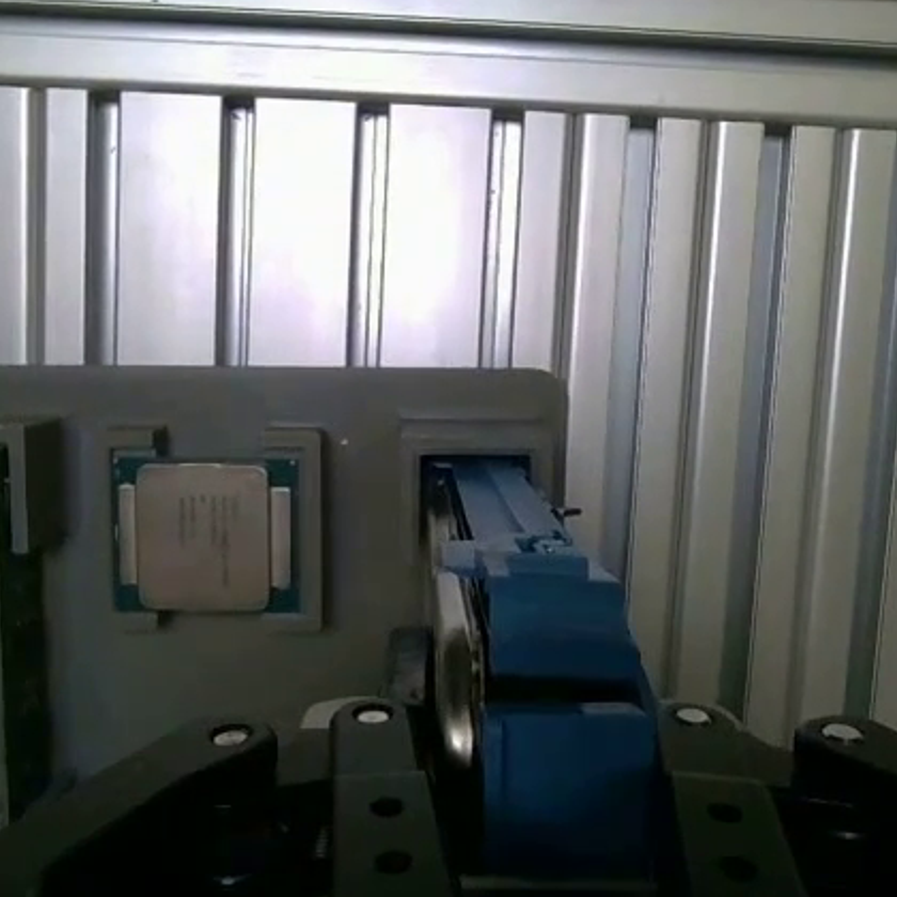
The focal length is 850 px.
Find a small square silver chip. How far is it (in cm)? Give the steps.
Location: (201, 539)
Opposite edges: (202, 464), (202, 611)
Size in the image = 611 - 464 = 147 px
Actual size ≈ 4.2 cm
Depth = focal length * actual size / size in the image = 850 * 4.2 / 147 = 24.3 cm
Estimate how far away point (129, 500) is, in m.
0.231
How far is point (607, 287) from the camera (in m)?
0.247
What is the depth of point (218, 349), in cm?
24.7
